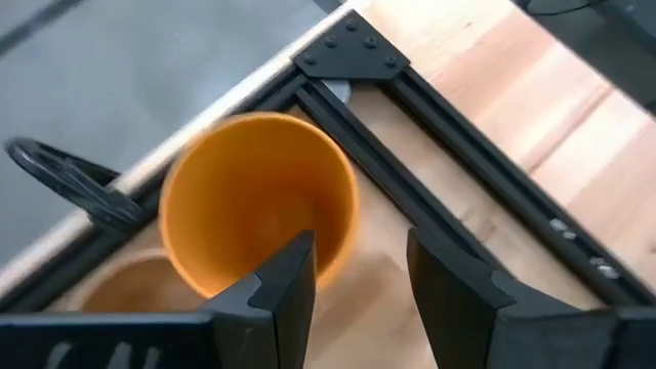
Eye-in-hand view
**Question:** how far between point (49, 125) and point (443, 215)
Use centimetres.
**Answer:** 141.0 centimetres

**Question:** how far between point (612, 260) and point (164, 91)
Use centimetres.
**Answer:** 128.1 centimetres

**Question:** how far between point (301, 138) and point (632, 202)
Use centimetres.
**Answer:** 24.3 centimetres

**Question:** Of the two, point (529, 105) and point (612, 260), which one is farther back?
**Answer:** point (529, 105)

**Question:** Depth to point (301, 138), please. Use centimetres.
**Answer:** 15.5 centimetres

